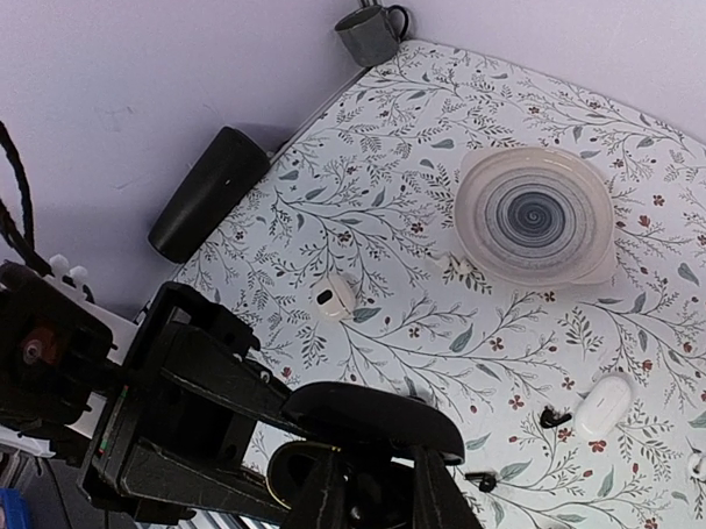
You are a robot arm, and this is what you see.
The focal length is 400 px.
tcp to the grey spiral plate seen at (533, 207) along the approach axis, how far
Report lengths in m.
Something like 0.348 m.
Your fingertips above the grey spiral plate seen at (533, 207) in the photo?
No.
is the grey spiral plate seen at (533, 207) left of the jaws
no
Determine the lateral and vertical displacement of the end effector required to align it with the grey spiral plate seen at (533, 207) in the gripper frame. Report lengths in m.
The gripper should go 0.181 m right and 0.036 m down.
